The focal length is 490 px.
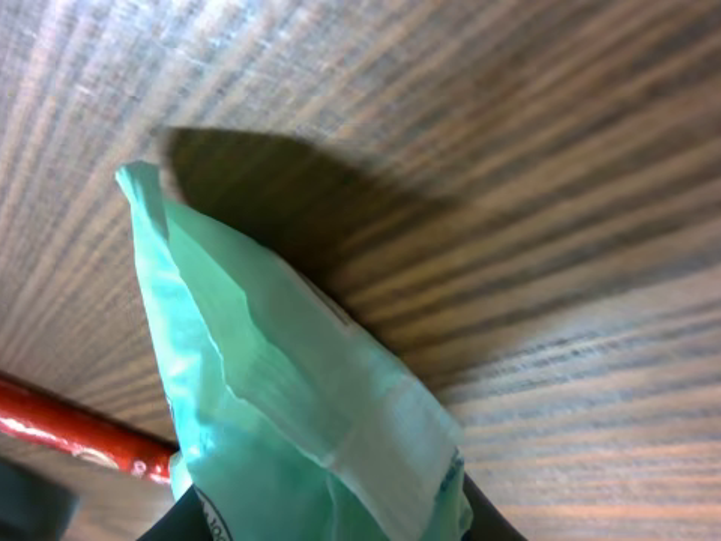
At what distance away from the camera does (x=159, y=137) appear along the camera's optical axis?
0.205 ft

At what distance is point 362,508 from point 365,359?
0.79 inches

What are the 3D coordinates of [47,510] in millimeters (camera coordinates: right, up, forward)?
(-194, -148, 291)

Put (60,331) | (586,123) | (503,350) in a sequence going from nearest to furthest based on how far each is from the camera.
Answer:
(586,123) → (503,350) → (60,331)

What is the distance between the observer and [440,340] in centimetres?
8.3

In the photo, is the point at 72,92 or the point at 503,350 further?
the point at 503,350

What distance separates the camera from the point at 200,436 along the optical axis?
0.065 meters

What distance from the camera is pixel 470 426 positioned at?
10.3cm

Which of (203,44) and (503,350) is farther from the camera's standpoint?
(503,350)

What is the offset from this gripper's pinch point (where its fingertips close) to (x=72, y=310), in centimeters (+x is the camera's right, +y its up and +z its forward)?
(-6.0, 2.6, 1.1)

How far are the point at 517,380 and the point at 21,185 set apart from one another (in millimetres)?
89

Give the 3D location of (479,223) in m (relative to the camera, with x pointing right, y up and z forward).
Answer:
(0.015, 0.006, 0.062)

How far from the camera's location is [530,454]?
0.107 meters

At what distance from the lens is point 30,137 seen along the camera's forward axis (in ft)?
0.223

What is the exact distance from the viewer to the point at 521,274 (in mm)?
67

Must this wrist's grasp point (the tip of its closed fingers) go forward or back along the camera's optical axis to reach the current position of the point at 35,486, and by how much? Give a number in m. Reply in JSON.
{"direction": "forward", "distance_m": 0.192}

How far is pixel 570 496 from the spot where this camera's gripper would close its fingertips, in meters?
0.063

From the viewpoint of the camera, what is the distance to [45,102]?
6.2 cm

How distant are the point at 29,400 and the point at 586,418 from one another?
0.161 metres

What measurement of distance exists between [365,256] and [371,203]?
0.010 m

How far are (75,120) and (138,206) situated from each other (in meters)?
0.015

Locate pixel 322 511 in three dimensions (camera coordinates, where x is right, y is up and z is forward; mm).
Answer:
(-5, -31, 62)

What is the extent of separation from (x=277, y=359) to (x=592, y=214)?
4.2 cm

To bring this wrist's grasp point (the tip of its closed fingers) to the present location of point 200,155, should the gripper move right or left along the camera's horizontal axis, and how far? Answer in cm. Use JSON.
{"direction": "left", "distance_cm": 1.7}

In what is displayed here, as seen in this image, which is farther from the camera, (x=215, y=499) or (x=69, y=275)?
(x=69, y=275)

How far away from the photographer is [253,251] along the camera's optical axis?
0.224 ft

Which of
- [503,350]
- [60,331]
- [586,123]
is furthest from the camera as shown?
[60,331]
